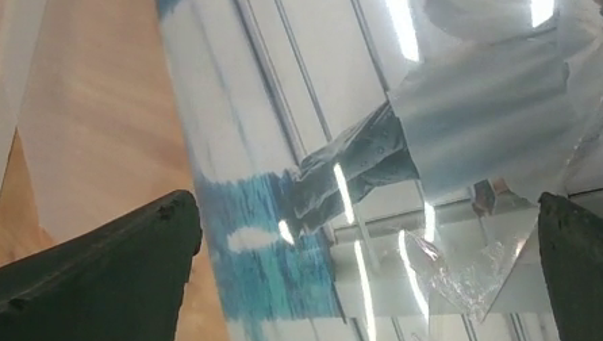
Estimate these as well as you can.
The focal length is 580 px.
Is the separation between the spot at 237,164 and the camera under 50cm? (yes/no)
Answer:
Yes.
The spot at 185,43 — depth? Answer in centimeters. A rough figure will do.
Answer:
31cm.
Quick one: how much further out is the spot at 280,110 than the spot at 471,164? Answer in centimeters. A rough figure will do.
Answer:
8cm.
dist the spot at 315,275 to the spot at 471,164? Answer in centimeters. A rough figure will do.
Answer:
10cm.
